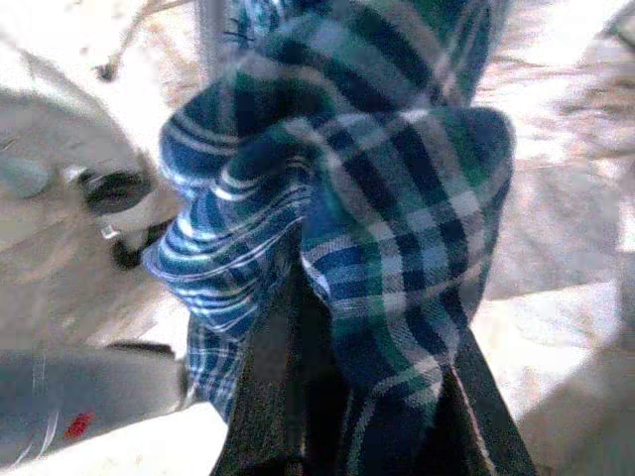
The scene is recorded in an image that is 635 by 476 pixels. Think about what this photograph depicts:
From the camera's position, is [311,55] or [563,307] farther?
[563,307]

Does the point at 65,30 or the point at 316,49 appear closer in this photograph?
the point at 316,49

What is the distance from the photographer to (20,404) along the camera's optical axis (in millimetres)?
273

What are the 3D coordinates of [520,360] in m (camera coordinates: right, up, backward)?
(0.413, -0.257, -0.816)

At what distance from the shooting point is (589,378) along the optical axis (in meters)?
0.820

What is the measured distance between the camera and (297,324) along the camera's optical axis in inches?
2.53

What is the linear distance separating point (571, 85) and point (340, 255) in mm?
1268

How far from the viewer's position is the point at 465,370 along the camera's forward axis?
0.206 feet

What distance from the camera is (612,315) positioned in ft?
2.821

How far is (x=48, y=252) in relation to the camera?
32.83 inches

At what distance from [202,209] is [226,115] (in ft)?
0.064

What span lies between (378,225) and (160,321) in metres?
0.794

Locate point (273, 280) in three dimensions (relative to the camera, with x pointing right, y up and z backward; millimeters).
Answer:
(-10, -10, -90)

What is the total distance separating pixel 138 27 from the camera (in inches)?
40.58

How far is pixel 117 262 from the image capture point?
0.825 meters

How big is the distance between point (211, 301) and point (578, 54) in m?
1.349

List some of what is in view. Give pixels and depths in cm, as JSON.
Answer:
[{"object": "floor", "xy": [556, 327], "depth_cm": 84.3}]

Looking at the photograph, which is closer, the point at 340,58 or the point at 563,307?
the point at 340,58
